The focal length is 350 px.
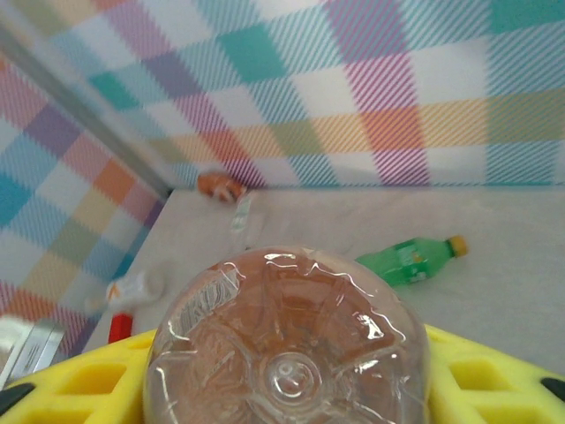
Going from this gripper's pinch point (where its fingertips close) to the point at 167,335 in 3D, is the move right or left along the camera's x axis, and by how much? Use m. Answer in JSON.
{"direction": "left", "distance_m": 0.027}

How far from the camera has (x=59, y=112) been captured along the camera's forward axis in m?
0.75

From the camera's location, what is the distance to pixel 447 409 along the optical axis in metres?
0.06

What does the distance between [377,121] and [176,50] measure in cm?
34.5

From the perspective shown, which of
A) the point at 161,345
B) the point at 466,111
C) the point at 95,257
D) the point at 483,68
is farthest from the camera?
the point at 95,257

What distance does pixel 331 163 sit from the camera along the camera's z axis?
26.50 inches

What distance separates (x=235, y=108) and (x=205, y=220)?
0.965 ft

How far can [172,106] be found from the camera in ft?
2.24

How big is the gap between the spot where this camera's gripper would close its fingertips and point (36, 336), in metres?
0.27

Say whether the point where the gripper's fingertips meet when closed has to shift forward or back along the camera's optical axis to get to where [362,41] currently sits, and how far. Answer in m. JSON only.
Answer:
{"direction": "forward", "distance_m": 0.356}

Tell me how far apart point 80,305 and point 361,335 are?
2.900ft

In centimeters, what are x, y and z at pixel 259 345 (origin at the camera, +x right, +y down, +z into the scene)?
(-0.4, 3.0, 7.9)

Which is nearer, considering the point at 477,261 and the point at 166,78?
the point at 477,261

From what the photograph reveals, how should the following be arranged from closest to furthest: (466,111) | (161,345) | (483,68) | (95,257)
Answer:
(161,345)
(483,68)
(466,111)
(95,257)

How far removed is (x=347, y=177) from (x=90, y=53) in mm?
532

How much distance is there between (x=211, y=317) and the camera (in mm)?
81

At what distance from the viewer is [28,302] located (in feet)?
2.31

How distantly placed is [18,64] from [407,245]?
31.10 inches

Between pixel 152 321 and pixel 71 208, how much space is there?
0.32m

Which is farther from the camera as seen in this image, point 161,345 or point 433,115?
point 433,115

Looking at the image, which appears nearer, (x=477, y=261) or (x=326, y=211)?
(x=477, y=261)

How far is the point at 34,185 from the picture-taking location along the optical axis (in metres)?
0.71

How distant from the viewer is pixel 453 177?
1.955ft

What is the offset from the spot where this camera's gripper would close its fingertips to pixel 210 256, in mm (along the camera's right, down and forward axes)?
(-146, 58, 649)

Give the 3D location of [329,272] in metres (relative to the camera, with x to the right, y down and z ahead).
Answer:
(0.013, 0.015, 0.086)

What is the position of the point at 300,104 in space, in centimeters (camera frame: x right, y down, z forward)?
(3.7, -17.9, 57.3)

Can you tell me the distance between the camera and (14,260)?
68.1cm
